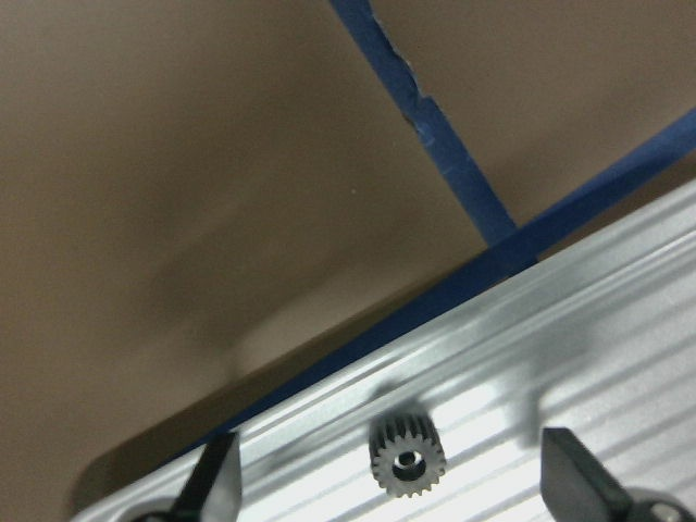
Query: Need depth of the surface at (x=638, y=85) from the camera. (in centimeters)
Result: The surface at (x=638, y=85) has a depth from the camera of 14.4 cm.
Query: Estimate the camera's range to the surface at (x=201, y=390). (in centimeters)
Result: The camera is separated from the surface at (x=201, y=390) by 15.8 cm.
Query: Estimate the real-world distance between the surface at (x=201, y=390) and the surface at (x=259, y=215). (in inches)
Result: The distance separating the surface at (x=201, y=390) and the surface at (x=259, y=215) is roughly 2.3 in.
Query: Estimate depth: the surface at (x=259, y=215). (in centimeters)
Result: Relative to the camera, the surface at (x=259, y=215) sits at a depth of 15.2 cm.
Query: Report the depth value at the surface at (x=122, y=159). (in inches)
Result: The surface at (x=122, y=159) is at a depth of 6.0 in.
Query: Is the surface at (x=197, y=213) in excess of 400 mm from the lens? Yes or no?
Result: No
